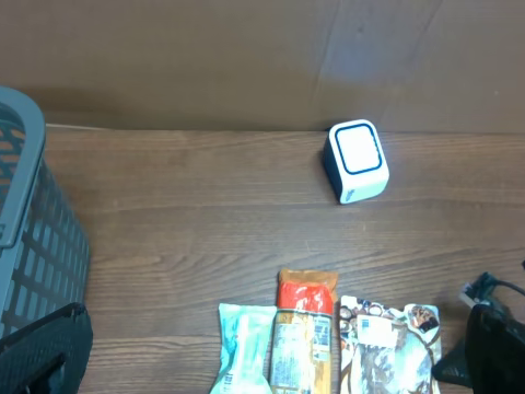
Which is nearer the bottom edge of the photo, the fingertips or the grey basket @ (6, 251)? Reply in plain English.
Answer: The fingertips are closer to the bottom edge than the grey basket @ (6, 251).
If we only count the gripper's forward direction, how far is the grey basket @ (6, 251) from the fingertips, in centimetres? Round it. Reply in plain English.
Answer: To be level with the grey basket @ (6, 251), the gripper must still advance 18 centimetres.
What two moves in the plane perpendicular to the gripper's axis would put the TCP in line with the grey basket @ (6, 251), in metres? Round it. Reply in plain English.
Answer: To line the gripper up with the grey basket @ (6, 251) in its own frame, it should move 0.23 metres to the left and 0.10 metres down.
